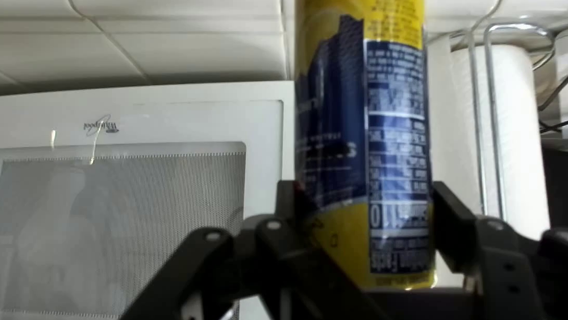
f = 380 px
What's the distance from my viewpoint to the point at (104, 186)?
Measured from the camera, the point at (104, 186) is 15.4 inches away.

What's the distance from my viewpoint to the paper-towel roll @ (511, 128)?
Measured from the camera, the paper-towel roll @ (511, 128) is 11.6 inches away.

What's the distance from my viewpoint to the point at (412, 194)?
Measured from the camera, the point at (412, 194) is 5.3 inches away.

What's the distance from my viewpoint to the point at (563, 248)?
Measured from the camera, the point at (563, 248) is 4.3 inches away.

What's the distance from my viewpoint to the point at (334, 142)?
Measured from the camera, the point at (334, 142) is 5.4 inches away.

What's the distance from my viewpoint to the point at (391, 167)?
Measured from the camera, the point at (391, 167) is 5.2 inches away.

